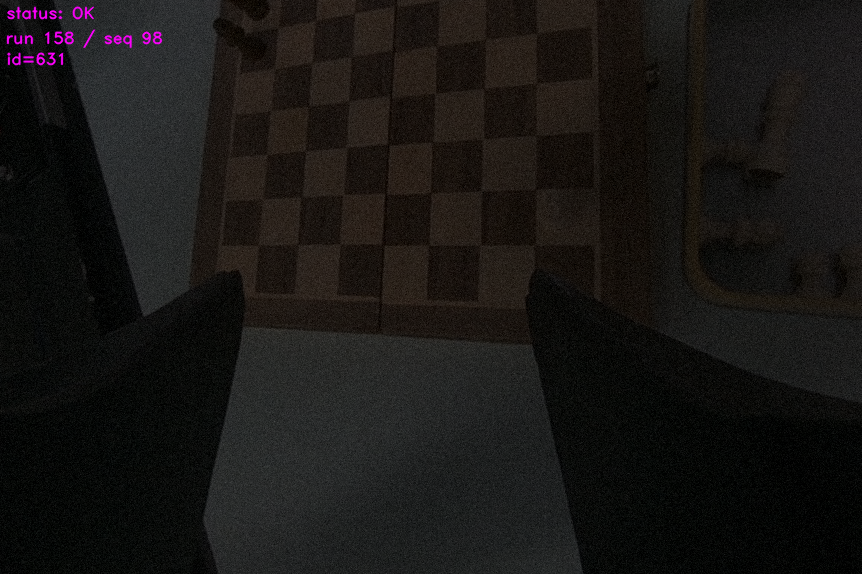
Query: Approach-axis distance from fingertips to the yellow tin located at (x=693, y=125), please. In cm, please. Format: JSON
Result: {"result_cm": 12.0}
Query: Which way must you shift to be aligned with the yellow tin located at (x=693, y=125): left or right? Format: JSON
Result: {"result": "right"}
